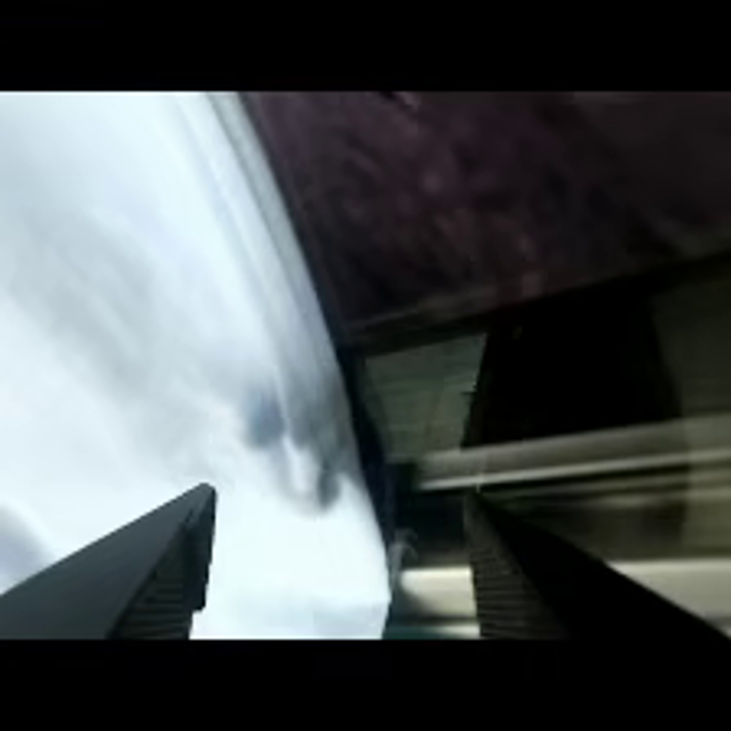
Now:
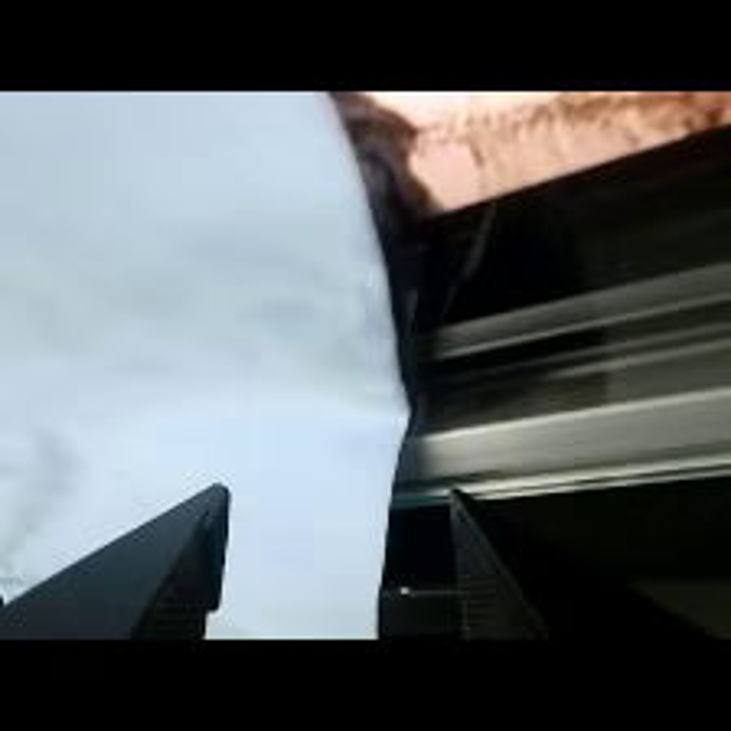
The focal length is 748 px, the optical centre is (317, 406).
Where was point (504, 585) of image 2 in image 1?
on the gripper
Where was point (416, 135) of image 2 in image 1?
moved
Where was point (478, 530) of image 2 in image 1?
on the gripper
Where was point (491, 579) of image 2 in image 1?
on the gripper
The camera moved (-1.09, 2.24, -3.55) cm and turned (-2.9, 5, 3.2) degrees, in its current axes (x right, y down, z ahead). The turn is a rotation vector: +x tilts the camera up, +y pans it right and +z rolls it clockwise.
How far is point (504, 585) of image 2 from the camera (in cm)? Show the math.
In image 1: it moves with the camera, so can't triangulate
Depth ≈ 14.2 cm
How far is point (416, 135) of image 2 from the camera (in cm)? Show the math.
In image 1: it moved, so can't triangulate
Depth ≈ 18.6 cm
